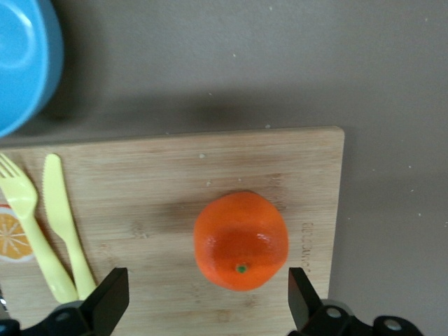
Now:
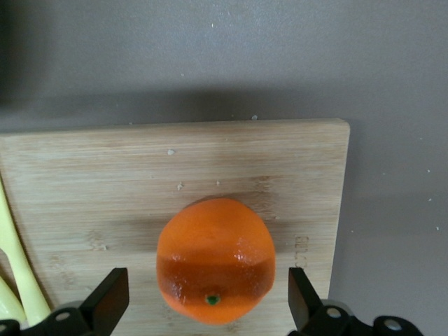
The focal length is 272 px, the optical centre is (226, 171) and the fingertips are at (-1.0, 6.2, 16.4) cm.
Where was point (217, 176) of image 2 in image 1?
[239, 174]
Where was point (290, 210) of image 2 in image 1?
[298, 201]
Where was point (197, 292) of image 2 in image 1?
[229, 264]
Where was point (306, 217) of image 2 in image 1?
[311, 206]
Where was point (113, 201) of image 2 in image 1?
[154, 196]
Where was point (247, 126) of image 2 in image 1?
[263, 134]
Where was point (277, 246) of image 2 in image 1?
[288, 231]
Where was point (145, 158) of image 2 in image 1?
[181, 161]
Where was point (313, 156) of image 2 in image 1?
[315, 156]
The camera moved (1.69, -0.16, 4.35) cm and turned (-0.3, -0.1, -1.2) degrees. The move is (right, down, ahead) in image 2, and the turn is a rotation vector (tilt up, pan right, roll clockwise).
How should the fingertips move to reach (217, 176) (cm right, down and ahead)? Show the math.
In image 1: (239, 174)
Lens distortion: small
Corrected for the turn = (239, 174) rotated by (0.3, 0.1, 1.2) degrees = (239, 173)
Parallax in x = 239 − 217 = 22 px
Pixels from centre = 239 − 226 = 13 px
Depth = (focal length × move right − pixels from centre × move ahead) ÷ parallax = (272 × 1.69 − 13 × 4.35) ÷ 22 = (459.68 − 56.55) ÷ 22 = 403.13 ÷ 22 = 18.3 cm
Right of the camera = (x − centre x) × depth ÷ focal length = (217 − 226) × 18.3 ÷ 272 = -0.6 cm
Down from the camera = (y − centre y) × depth ÷ focal length = (176 − 171) × 18.3 ÷ 272 = 0.3 cm
From the fingertips = (right, down, depth) − fingertips = (-0.6, 0.3, 18.3) − (-1.0, 6.2, 16.4) = (0.4, -5.9, 1.9) cm
Would the fingertips close on that exact spot? no
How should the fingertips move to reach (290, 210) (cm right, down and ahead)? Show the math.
In image 1: (298, 201)
Lens distortion: small
Corrected for the turn = (298, 201) rotated by (0.3, 0.1, 1.2) degrees = (298, 201)
Parallax in y = 201 − 210 = -9 px, too small to triangulate
Depth by eye ≈ 19.2 cm
Right of the camera = (x − centre x) × depth ÷ focal length = (290 − 226) × 19.2 ÷ 272 = 4.5 cm
Down from the camera = (y − centre y) × depth ÷ focal length = (210 − 171) × 19.2 ÷ 272 = 2.8 cm
From the fingertips = (right, down, depth) − fingertips = (4.5, 2.8, 19.2) − (-1.0, 6.2, 16.4) = (5.5, -3.4, 2.8) cm
Would the fingertips close on that exact spot? no
